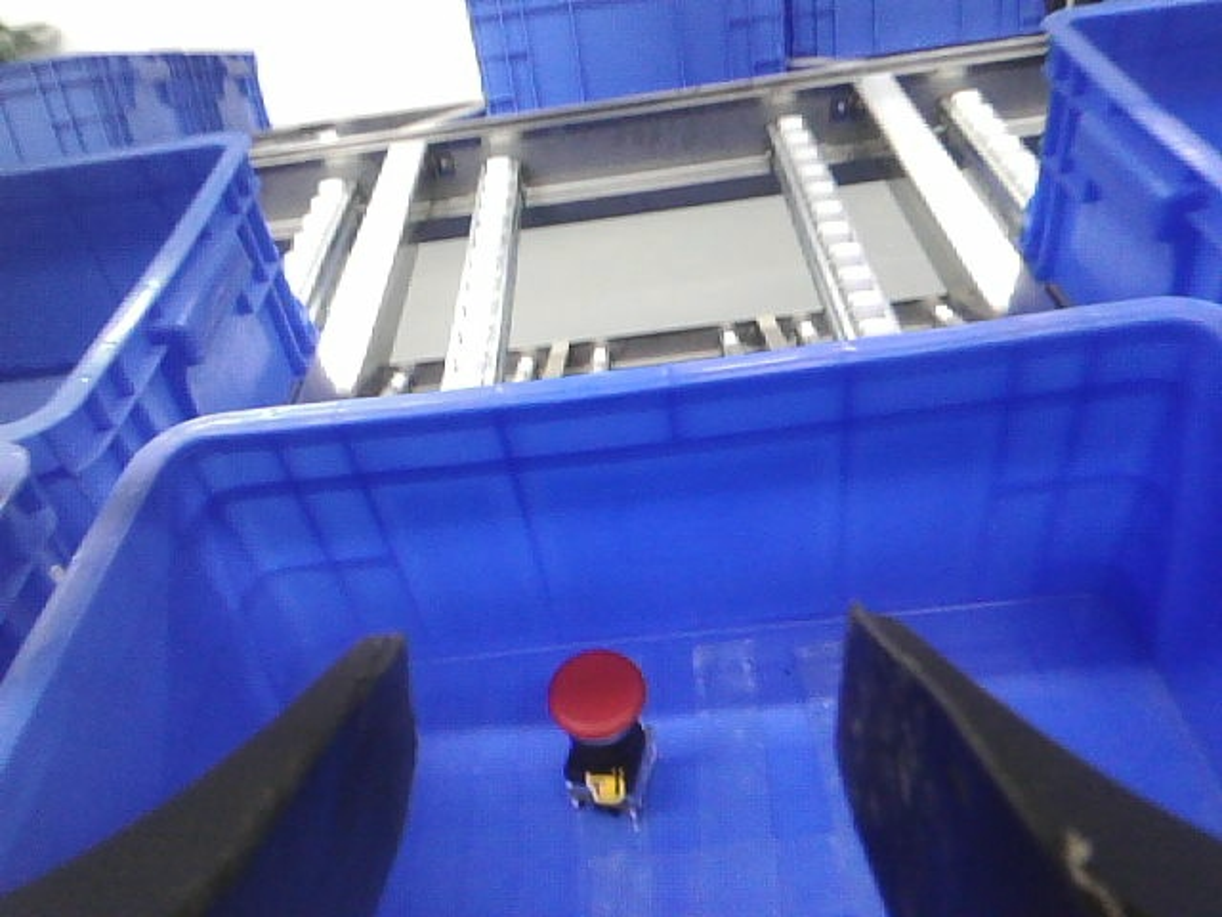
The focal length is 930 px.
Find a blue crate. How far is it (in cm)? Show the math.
Position in the image: (548, 52)
Opposite edges: (478, 56), (785, 56)
Size in the image = 785 - 478 = 307 px
True size: about 39.4 cm
Distance from the camera = focal length * true size / size in the image = 930 * 39.4 / 307 = 119.4 cm
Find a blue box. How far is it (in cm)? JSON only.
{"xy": [1127, 205], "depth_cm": 50.4}
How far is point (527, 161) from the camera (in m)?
0.95
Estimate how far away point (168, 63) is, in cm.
145.1
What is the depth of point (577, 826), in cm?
39.1
